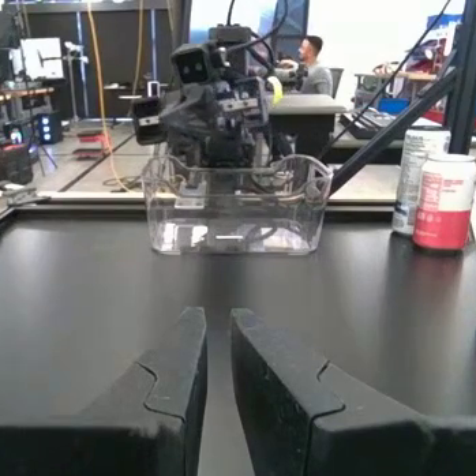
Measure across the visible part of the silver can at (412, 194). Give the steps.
Real size ~ 15.5 cm
Opposite edges: (403, 234), (429, 129)
Apparent size = sqrt((429 - 403)**2 + (234 - 129)**2) = 108 px
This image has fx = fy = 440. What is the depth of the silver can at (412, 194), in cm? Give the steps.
Distance = focal length * real size / apparent size = 440 * 15.5 / 108 = 63.1 cm
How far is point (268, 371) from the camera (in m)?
0.080
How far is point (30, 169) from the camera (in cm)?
389.2
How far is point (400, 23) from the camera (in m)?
3.552
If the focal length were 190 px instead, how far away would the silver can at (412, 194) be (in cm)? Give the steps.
Distance = focal length * real size / apparent size = 190 * 15.5 / 108 = 27.3 cm
